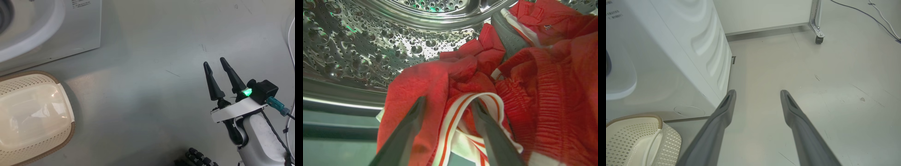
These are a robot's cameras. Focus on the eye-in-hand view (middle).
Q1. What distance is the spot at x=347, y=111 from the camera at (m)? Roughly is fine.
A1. 0.11 meters

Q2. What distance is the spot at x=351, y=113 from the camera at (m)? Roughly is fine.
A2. 0.12 meters

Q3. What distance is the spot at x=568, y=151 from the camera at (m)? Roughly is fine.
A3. 0.06 meters

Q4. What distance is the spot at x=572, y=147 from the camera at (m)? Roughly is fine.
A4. 0.06 meters

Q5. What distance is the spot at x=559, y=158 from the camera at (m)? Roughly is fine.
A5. 0.06 meters

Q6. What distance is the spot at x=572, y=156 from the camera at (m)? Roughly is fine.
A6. 0.06 meters

